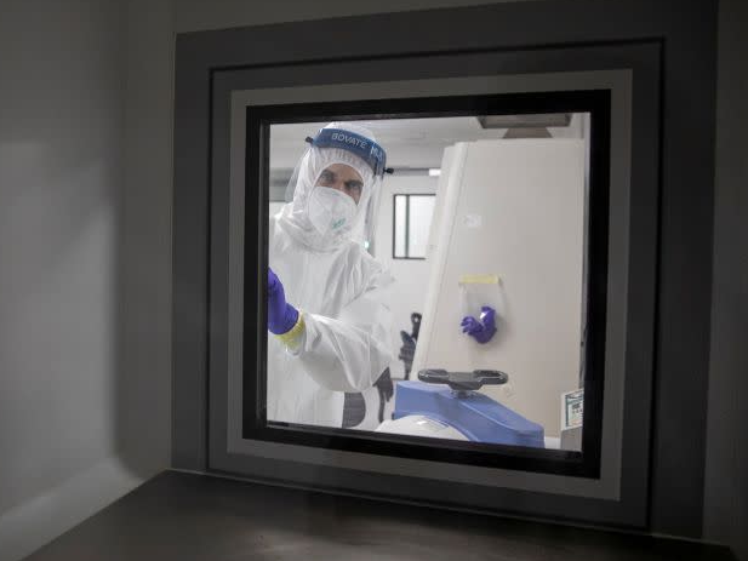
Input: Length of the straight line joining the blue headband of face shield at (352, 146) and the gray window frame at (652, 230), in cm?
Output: 101.9 cm
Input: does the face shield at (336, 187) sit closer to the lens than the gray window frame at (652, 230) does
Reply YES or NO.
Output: NO
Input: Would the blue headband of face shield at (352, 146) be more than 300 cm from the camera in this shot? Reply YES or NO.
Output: NO
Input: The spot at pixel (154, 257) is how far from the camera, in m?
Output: 1.176 m
